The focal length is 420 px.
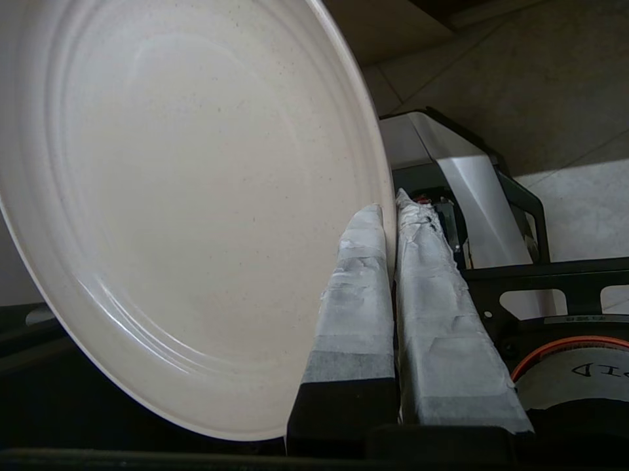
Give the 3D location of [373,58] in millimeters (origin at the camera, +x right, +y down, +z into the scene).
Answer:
(140, -418, 972)

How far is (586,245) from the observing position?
928 millimetres

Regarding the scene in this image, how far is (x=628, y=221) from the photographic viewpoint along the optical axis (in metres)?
0.869

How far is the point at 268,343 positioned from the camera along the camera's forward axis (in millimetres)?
215

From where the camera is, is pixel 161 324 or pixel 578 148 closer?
pixel 161 324

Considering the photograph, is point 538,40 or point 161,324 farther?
point 538,40

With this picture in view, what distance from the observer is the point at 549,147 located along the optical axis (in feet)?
2.974

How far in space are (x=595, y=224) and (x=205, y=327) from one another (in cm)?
98.2

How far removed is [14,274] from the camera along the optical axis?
3.036ft

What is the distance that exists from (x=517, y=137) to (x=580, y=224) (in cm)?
25.3

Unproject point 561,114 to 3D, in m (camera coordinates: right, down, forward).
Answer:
(0.551, -0.271, 0.875)

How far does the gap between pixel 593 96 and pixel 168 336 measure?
969 mm

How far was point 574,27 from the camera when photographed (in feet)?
2.674

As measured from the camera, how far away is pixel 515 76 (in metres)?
0.898

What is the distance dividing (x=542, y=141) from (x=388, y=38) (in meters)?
0.429

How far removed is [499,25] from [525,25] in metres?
0.054

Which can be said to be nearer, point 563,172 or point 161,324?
point 161,324

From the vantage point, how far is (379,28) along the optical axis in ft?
2.384

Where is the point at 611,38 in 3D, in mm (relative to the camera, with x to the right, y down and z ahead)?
(609, -405, 788)

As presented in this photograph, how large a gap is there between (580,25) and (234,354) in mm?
973

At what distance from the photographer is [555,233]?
951 millimetres
